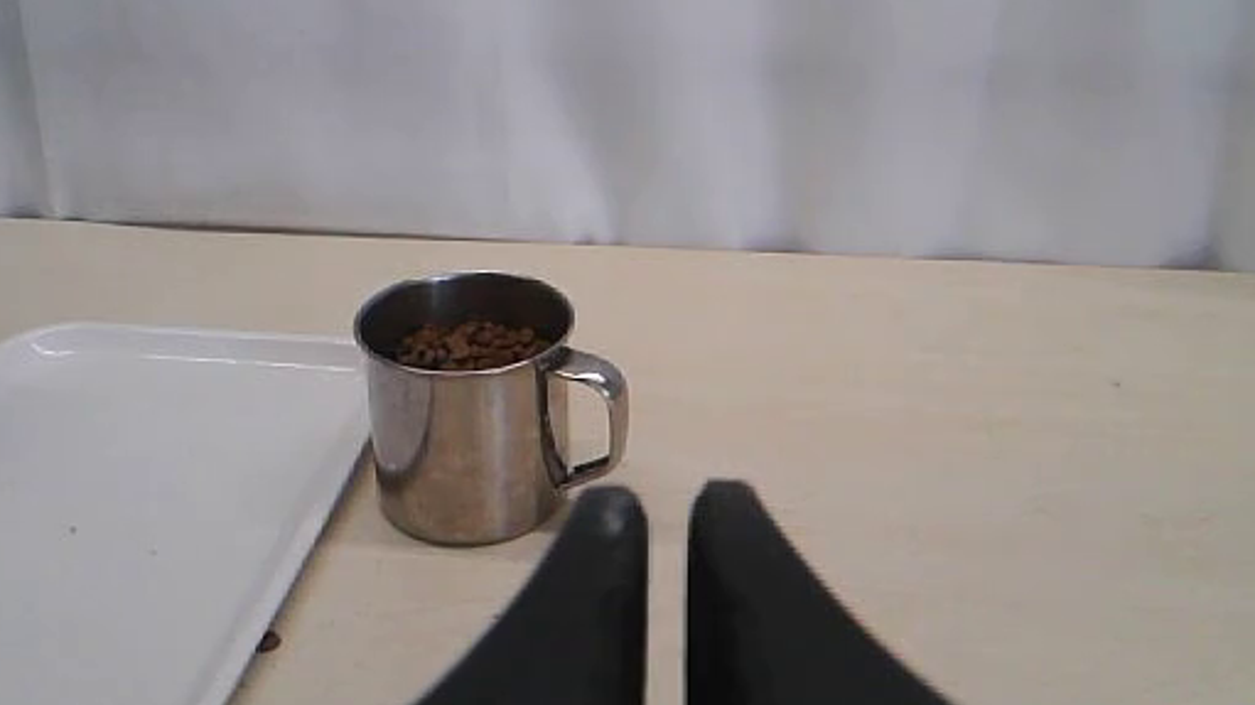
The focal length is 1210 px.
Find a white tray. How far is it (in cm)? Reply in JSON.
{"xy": [79, 539], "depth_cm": 47.0}
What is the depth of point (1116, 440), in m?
0.546
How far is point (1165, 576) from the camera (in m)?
0.461
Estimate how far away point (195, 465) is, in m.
0.516
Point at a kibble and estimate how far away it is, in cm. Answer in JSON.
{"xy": [472, 345], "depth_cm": 49.7}
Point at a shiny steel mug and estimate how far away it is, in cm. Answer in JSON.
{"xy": [472, 467], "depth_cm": 44.9}
